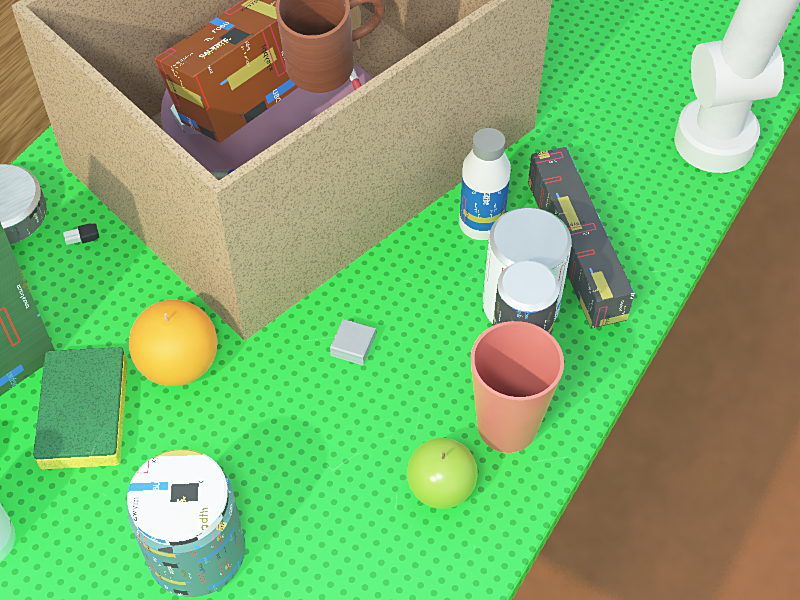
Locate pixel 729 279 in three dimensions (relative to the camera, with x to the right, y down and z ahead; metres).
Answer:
(0.573, -0.036, 2.154)

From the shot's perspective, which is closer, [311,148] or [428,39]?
[311,148]

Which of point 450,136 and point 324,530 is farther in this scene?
point 450,136

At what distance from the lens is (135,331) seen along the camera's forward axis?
3.637ft

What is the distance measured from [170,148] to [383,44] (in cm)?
44.6

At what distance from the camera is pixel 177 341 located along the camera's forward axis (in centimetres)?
109.5

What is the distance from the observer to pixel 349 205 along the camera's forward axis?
1156mm

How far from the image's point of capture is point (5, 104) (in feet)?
5.507

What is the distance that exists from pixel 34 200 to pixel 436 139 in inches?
15.90

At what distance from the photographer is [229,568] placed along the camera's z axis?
40.00 inches

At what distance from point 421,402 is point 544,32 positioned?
15.13 inches

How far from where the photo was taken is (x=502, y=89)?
122.6 centimetres

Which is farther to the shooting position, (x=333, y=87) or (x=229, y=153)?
(x=229, y=153)

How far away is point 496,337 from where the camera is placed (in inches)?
41.71

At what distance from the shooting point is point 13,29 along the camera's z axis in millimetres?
1626

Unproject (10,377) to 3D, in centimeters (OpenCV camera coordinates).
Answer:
(-35.7, 7.1, 113.4)

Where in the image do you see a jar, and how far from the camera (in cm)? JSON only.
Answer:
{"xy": [186, 522], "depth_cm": 94.4}

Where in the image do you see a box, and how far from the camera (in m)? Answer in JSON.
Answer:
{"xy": [227, 70], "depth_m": 1.138}

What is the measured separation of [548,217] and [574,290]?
114 mm
